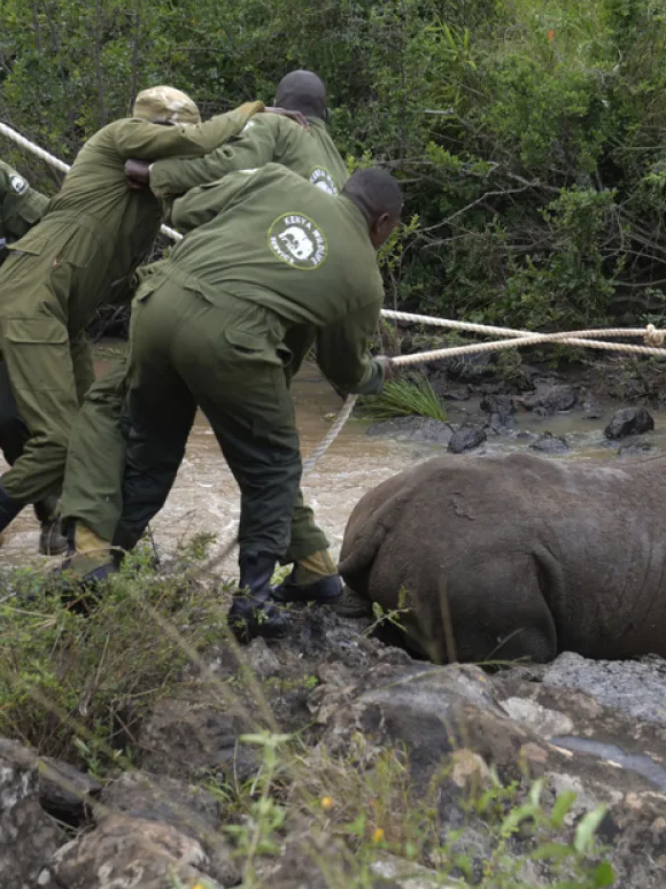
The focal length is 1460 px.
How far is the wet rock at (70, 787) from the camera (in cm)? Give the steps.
Edges: (38, 765), (101, 788)
Real size ≈ 17.7 cm
Size in the image = sqrt((101 - 38)^2 + (788 - 765)^2) = 67 px
Distance = focal length * real size / size in the image = 1460 * 17.7 / 67 = 385.7 cm
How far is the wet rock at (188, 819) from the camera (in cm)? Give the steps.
Edges: (102, 789), (238, 879)
Real size ≈ 41.7 cm
Size in the image = sqrt((238 - 102)^2 + (879 - 789)^2) = 163 px
Distance = focal length * real size / size in the image = 1460 * 41.7 / 163 = 373.5 cm
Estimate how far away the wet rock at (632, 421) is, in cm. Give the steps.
Edges: (603, 433), (654, 420)
Real size ≈ 39.9 cm
Size in the image = sqrt((654 - 603)^2 + (433 - 420)^2) = 53 px
Distance = focal length * real size / size in the image = 1460 * 39.9 / 53 = 1099.1 cm
